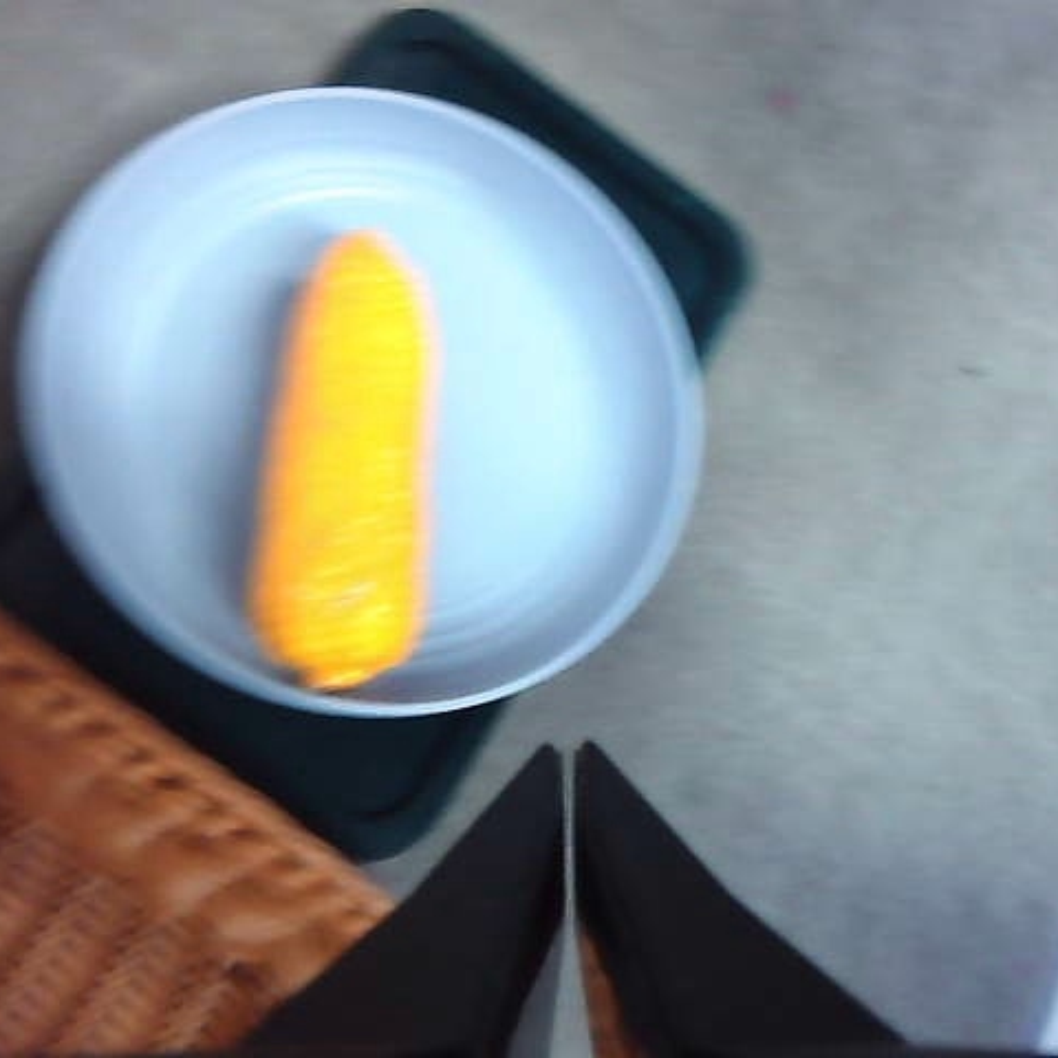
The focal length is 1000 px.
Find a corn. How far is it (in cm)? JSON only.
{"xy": [347, 457], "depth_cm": 28.2}
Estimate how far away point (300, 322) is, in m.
0.304
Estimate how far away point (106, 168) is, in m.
0.336
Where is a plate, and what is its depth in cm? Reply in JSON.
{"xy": [576, 351], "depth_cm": 36.2}
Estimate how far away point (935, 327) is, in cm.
41.4
